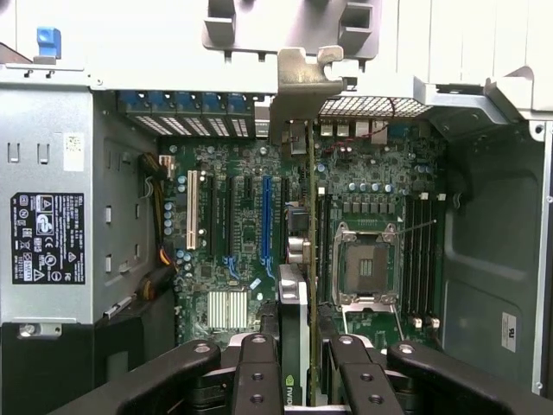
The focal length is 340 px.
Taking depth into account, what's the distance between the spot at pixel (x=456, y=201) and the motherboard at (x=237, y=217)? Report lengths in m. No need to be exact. 0.24 m or so.
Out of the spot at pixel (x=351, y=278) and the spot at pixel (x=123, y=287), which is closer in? Going with the spot at pixel (x=123, y=287).
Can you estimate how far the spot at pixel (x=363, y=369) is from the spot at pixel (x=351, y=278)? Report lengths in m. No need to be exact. The distance is about 0.31 m.
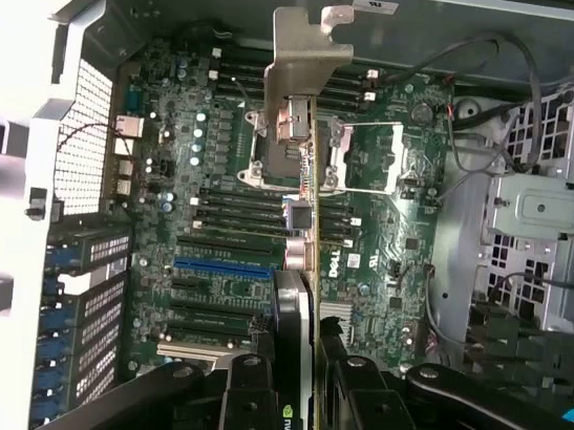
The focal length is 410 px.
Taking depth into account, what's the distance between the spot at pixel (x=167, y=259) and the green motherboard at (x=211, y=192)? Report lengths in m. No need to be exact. 0.08 m or so.
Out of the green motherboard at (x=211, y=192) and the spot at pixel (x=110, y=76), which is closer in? Going with the spot at pixel (x=110, y=76).
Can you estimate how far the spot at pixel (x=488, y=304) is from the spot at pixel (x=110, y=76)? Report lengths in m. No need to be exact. The distance is about 0.37 m.
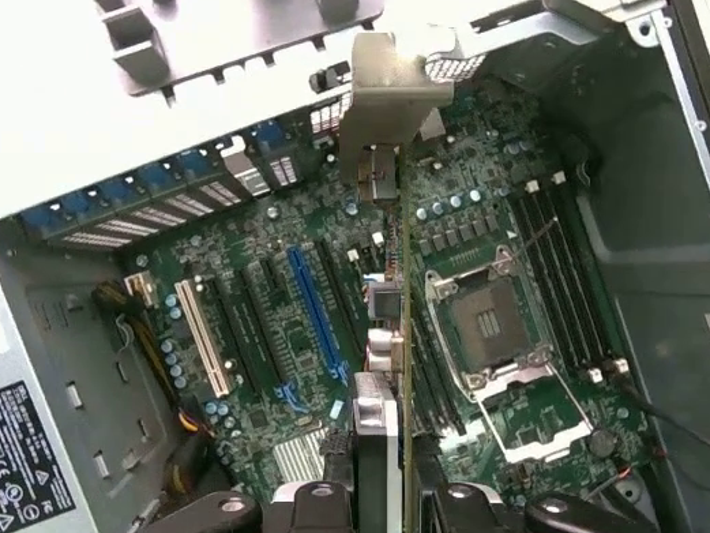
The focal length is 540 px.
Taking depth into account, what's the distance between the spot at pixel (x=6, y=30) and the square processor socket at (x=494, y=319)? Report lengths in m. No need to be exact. 0.42 m or so.
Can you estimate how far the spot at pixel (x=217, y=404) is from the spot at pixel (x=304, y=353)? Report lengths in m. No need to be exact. The distance is about 0.07 m.
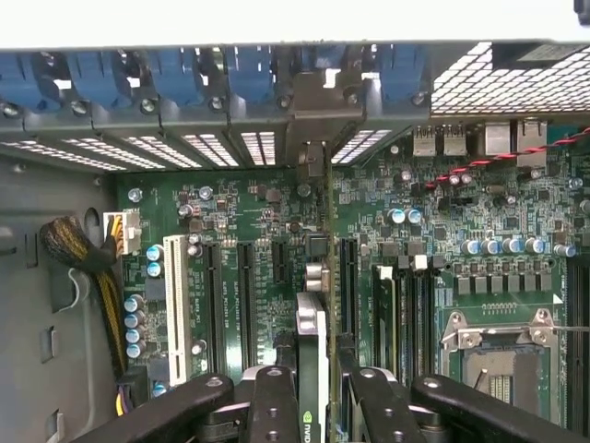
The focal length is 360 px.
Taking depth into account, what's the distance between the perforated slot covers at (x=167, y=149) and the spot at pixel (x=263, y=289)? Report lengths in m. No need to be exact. 0.11 m or so.
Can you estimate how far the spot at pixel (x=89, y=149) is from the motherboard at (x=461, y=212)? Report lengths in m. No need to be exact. The distance is about 0.20 m.
